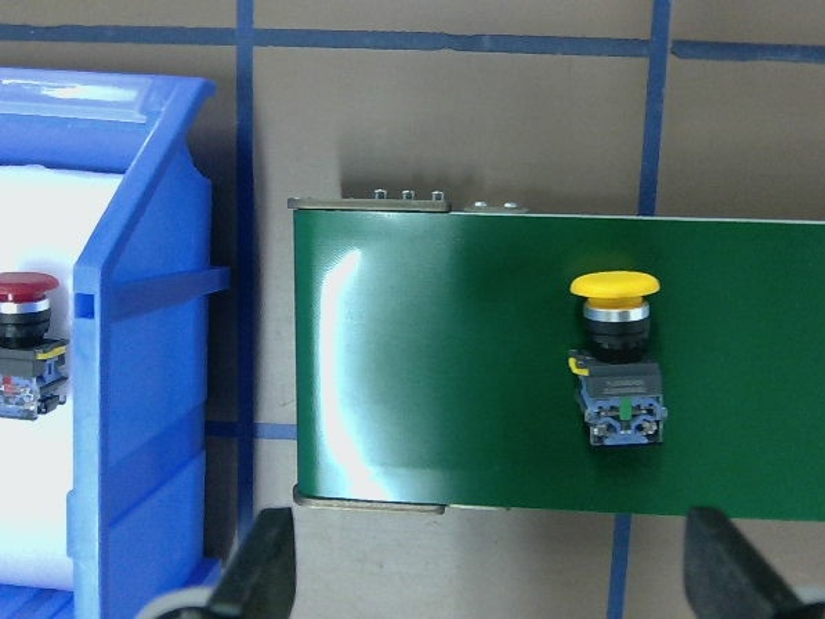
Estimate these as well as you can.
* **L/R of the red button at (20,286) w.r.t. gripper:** left
